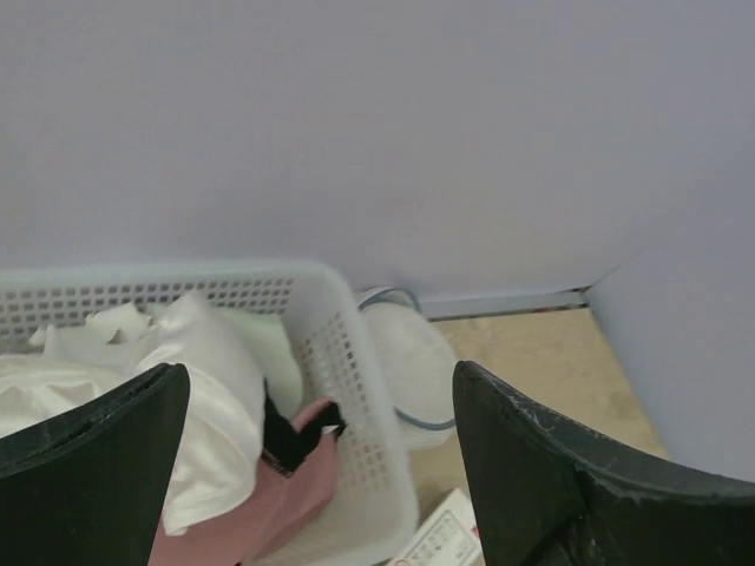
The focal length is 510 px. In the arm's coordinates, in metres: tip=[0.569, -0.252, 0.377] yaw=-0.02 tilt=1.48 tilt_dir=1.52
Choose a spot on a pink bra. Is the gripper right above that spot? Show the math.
Pink bra: pixel (242, 535)
Spot straight below the gripper: (213, 518)
Offset right in the image ≈ 0.025 m
Offset up in the image ≈ -0.001 m
Image right, in the arm's axes = (cos(yaw), sin(yaw)) = (cos(-0.02), sin(-0.02)) = (1.000, -0.020)
Image up, in the arm's axes = (-sin(yaw), cos(yaw)) = (0.020, 1.000)
Move = offset right * image right + offset up * image up = 0.025 * (1.000, -0.020) + (-0.001) * (0.020, 1.000) = (0.025, -0.002) m
Goal = tip + move = (0.569, -0.252) + (0.025, -0.002) = (0.594, -0.254) m
Length of the move = sqrt(0.025^2 + (-0.002)^2) = 0.025 m
Lined up (within 0.02 m)? 0.025 >= 0.02, so no
